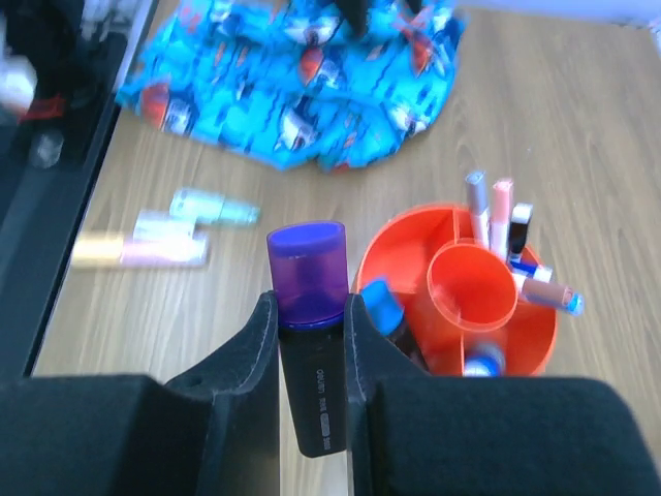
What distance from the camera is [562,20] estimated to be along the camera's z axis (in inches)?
23.55

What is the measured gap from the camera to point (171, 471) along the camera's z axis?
3.0cm

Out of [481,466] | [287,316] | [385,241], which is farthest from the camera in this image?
[385,241]

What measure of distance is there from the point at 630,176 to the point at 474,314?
1.109 feet

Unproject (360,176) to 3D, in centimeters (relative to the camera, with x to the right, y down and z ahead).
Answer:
(3.0, -8.0, 44.2)

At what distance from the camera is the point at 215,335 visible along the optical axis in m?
0.357

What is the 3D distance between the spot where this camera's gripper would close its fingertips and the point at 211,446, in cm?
11.1

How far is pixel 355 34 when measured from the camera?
0.248 meters

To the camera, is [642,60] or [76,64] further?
[642,60]

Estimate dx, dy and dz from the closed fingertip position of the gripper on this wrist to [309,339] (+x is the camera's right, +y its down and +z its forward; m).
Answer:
(0.000, 0.002, -0.049)

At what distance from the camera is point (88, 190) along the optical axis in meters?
0.407

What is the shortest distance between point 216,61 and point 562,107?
43.7cm

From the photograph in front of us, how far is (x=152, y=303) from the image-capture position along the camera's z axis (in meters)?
0.363

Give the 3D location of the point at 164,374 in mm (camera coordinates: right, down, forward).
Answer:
(-142, 105, 340)

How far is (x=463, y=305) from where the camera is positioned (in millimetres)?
324

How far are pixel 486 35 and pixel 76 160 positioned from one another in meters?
0.543

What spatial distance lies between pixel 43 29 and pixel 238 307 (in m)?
0.293

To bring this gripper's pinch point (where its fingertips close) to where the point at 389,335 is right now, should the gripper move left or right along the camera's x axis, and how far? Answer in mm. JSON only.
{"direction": "right", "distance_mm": 46}

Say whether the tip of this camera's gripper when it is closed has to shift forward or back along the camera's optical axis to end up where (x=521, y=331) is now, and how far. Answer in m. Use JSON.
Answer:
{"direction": "forward", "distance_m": 0.180}

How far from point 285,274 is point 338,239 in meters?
0.020

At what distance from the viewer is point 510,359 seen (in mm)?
317

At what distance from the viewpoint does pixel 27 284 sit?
35.8 centimetres

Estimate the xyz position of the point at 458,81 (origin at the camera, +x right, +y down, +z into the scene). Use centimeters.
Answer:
(16.1, -21.8, 52.0)

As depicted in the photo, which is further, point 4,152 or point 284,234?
point 4,152

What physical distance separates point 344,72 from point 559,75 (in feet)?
1.020

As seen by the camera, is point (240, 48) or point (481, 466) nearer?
point (481, 466)

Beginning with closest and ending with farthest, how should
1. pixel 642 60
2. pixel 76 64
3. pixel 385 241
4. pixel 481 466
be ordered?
pixel 481 466 → pixel 385 241 → pixel 76 64 → pixel 642 60
